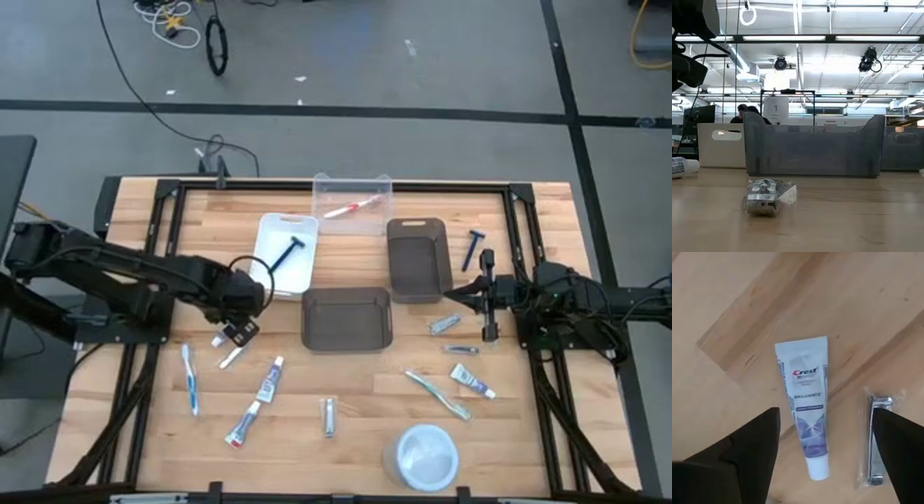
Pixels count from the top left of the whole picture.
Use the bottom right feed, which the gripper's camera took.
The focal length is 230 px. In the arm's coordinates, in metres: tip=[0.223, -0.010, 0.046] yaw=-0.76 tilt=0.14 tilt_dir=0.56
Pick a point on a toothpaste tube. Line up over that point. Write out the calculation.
Toothpaste tube: pixel (809, 414)
Spot straight below the gripper: (821, 397)
Gap right in the picture ≈ -0.008 m
Gap up in the picture ≈ -0.010 m
Picture right, in the arm's axes = (cos(yaw), sin(yaw)) = (cos(-0.76), sin(-0.76)) = (0.725, -0.689)
Picture up, in the arm's axes = (-sin(yaw), cos(yaw)) = (0.689, 0.725)
Move = gap right × picture right + gap up × picture up = -0.008 × (0.725, -0.689) + (-0.010) × (0.689, 0.725) = (-0.013, -0.002) m
New position = tip + move = (0.223, -0.010) + (-0.013, -0.002) = (0.210, -0.012) m
Length of the move = √((-0.013)² + (-0.002)²) = 0.013 m
Lined up before moving (within 0.02 m)? 0.013 < 0.02, so yes
